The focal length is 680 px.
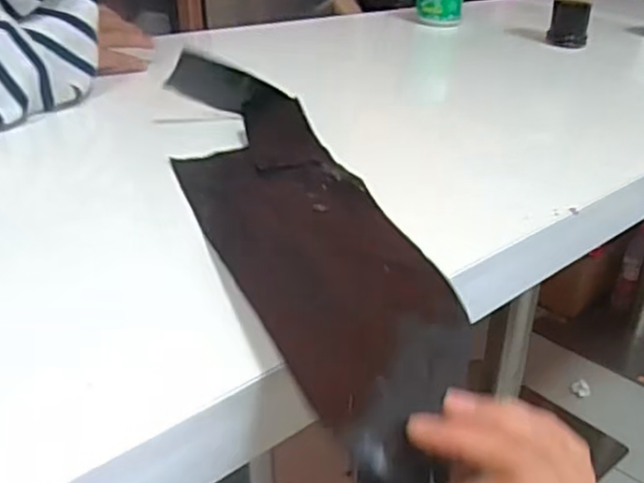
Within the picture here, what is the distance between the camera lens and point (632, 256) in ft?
5.470

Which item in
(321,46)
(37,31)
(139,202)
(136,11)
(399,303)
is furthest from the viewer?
(136,11)

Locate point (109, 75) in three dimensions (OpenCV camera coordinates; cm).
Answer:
(-19.8, -15.3, 74.0)

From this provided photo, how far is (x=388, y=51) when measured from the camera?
1.048 metres

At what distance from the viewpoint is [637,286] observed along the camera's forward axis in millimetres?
1627

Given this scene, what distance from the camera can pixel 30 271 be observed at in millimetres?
638

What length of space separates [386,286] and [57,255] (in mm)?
384

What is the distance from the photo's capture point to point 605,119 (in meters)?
1.056

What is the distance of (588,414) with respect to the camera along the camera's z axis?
1.394 meters

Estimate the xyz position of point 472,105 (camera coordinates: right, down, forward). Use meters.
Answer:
(0.239, -0.204, 1.074)

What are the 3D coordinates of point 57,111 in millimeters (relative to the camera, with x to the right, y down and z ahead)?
(-218, -103, 648)

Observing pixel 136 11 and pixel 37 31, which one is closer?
pixel 37 31

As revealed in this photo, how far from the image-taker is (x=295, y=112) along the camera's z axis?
0.601 m

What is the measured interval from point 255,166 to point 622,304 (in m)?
1.427

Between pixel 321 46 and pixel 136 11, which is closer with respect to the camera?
pixel 321 46

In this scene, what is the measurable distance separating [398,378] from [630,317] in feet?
5.109

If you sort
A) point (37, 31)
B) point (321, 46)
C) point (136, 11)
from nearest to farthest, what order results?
point (37, 31), point (321, 46), point (136, 11)

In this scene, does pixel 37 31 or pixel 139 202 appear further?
pixel 139 202

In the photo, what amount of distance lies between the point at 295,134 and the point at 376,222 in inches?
6.27

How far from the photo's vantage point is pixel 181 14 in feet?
5.134

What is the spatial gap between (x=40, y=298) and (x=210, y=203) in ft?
0.830

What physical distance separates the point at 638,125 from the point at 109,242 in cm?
81.5

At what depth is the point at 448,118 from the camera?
1056mm
